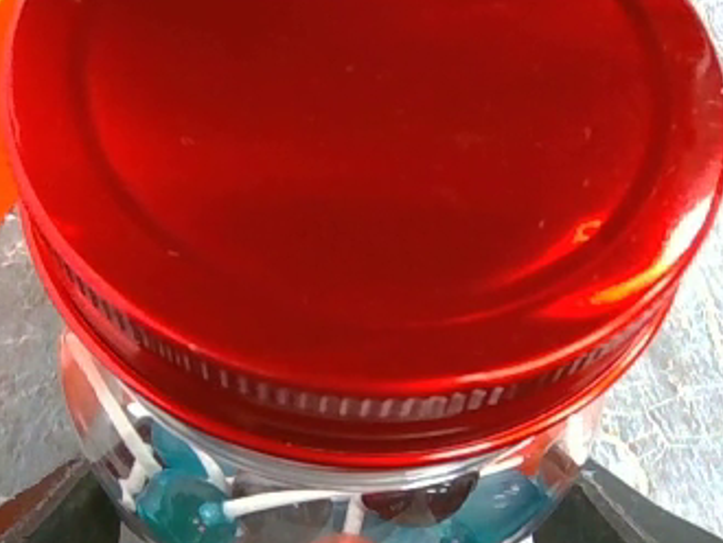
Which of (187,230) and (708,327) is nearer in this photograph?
(187,230)

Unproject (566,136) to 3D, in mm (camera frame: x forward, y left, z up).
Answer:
(72, -17, 11)

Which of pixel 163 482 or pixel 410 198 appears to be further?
pixel 163 482

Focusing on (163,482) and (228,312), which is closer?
(228,312)

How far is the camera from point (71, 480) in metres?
0.118

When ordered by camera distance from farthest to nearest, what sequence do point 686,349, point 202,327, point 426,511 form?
point 686,349 → point 426,511 → point 202,327

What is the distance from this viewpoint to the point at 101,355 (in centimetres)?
7.0

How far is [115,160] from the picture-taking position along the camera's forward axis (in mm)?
68

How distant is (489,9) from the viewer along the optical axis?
7.9cm

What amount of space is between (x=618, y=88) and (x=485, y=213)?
0.059 ft

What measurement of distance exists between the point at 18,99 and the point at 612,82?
1.94 inches

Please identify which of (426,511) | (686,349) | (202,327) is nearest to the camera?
(202,327)

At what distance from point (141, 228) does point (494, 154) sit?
0.028 metres

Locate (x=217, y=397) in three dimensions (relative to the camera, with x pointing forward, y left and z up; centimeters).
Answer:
(6.5, 1.1, -1.0)

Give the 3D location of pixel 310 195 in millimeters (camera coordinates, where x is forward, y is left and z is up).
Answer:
(67, 4, 6)

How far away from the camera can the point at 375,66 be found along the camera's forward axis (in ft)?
0.245

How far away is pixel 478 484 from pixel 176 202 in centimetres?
4.6

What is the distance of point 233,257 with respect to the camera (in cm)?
6.4

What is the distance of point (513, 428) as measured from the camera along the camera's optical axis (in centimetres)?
6.8

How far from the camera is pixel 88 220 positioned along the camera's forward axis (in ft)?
0.211

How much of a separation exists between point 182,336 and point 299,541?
40 millimetres

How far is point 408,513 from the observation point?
3.52 inches
